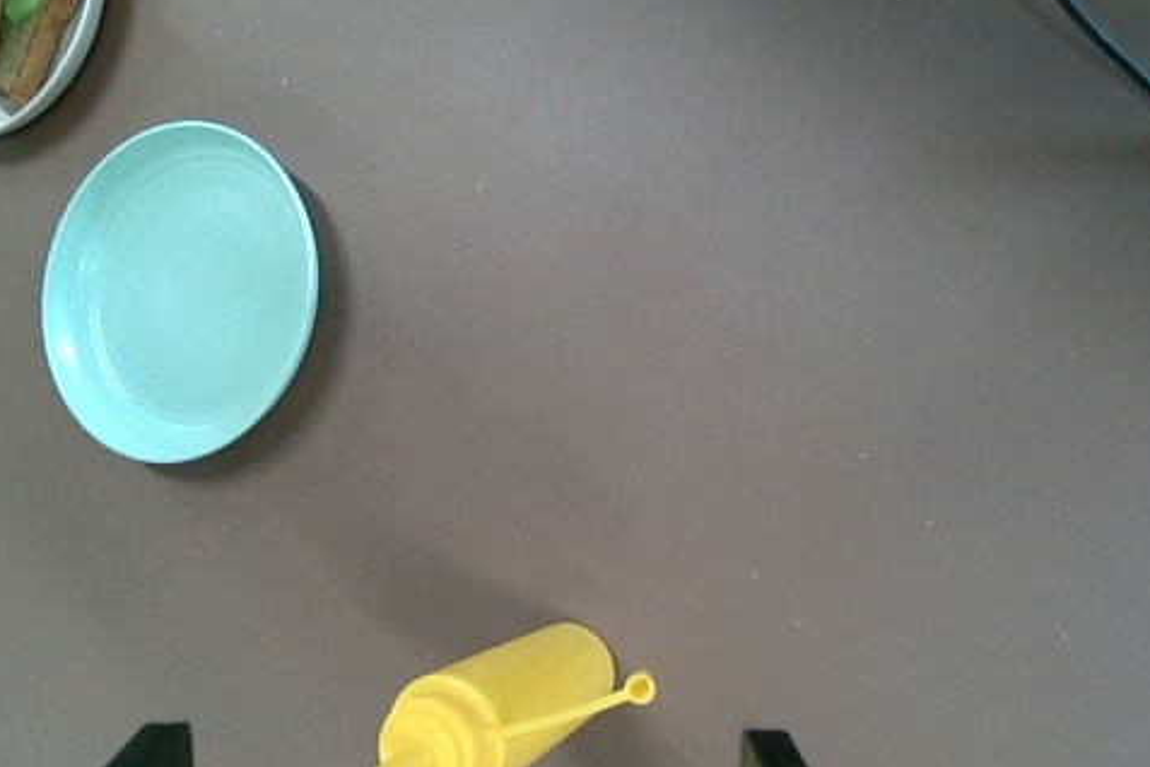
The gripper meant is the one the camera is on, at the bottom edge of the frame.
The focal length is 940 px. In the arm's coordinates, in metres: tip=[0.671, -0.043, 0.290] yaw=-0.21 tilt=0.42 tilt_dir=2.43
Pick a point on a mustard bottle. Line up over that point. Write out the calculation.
Mustard bottle: at (495, 717)
Going straight down, the gripper lands at: (734, 582)
Offset right in the image ≈ -0.063 m
Offset up in the image ≈ -0.035 m
Image right, in the arm's axes = (cos(yaw), sin(yaw)) = (cos(-0.21), sin(-0.21)) = (0.978, -0.208)
Image up, in the arm's axes = (-sin(yaw), cos(yaw)) = (0.208, 0.978)
Move = offset right · image right + offset up · image up = -0.063 · (0.978, -0.208) + (-0.035) · (0.208, 0.978) = (-0.069, -0.021) m
Goal = tip + move = (0.671, -0.043) + (-0.069, -0.021) = (0.602, -0.064) m
Length of the move = √((-0.069)² + (-0.021)²) = 0.072 m
Lined up before moving (within 0.02 m)? 0.072 ≥ 0.02, so no
